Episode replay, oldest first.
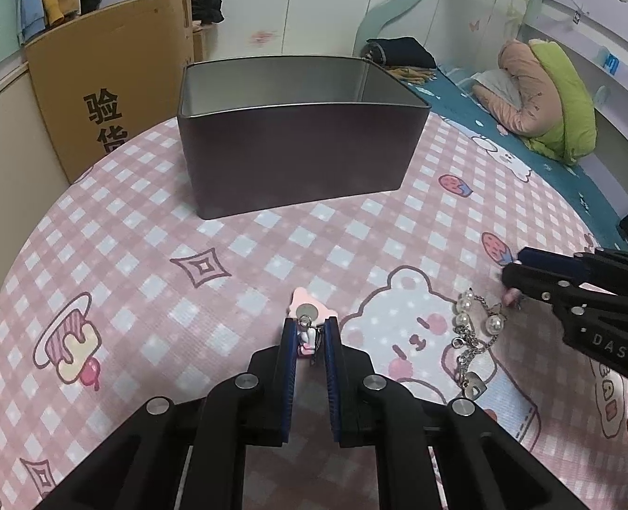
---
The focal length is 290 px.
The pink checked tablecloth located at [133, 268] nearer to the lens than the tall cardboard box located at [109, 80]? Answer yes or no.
yes
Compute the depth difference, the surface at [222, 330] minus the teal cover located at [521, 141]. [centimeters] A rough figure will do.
approx. -93 centimetres
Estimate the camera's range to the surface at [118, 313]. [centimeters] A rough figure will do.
approx. 12 centimetres
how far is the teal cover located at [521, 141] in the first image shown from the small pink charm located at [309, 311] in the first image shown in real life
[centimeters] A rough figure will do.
approx. 148 centimetres
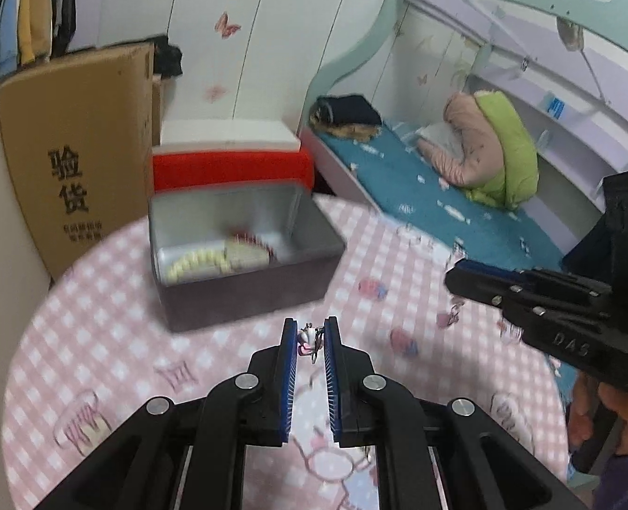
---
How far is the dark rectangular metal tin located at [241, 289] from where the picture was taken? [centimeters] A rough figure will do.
approx. 20 centimetres
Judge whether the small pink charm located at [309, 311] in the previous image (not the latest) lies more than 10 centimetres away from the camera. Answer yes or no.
yes
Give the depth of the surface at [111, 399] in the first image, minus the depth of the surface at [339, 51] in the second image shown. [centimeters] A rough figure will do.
-119 centimetres
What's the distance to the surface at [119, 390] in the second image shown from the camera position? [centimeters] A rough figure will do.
approx. 16 centimetres
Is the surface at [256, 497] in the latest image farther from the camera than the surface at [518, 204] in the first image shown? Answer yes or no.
no
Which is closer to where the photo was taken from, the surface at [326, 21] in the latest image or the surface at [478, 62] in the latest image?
the surface at [326, 21] in the latest image
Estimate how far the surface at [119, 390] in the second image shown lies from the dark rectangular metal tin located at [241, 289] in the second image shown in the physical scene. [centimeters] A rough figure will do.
approx. 12 centimetres
